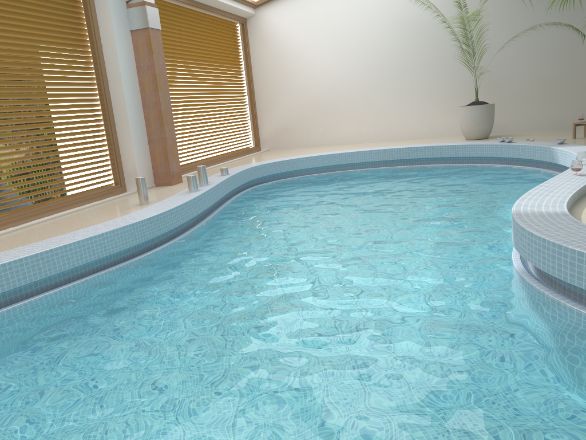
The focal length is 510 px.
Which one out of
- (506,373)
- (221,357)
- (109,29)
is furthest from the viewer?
(109,29)

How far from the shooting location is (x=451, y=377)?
7.21 feet

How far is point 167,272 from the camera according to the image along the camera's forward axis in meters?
4.10

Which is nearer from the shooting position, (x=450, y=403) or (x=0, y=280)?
(x=450, y=403)

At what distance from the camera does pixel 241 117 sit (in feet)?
38.5

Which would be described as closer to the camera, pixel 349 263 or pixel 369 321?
pixel 369 321

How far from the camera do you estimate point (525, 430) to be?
1.81 meters

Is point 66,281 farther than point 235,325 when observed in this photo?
Yes

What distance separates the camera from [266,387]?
7.44 feet

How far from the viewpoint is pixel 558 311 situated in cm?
272

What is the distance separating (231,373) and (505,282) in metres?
1.84

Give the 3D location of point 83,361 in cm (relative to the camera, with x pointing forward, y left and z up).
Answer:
(269, 111, -75)

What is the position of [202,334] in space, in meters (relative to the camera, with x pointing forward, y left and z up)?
(2.88, 0.51, -0.65)

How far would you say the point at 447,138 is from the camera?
34.7 ft

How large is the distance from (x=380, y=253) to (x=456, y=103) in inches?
300

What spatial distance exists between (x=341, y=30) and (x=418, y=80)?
197 cm

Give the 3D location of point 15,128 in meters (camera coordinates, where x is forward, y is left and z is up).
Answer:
(5.77, 3.15, 1.04)

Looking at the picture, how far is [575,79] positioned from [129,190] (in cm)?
859

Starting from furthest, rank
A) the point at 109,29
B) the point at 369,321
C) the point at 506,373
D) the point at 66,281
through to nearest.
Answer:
the point at 109,29 → the point at 66,281 → the point at 369,321 → the point at 506,373

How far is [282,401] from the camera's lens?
2.14m

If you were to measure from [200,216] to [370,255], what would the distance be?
2684 mm

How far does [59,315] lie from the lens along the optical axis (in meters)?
3.40

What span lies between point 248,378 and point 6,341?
168cm
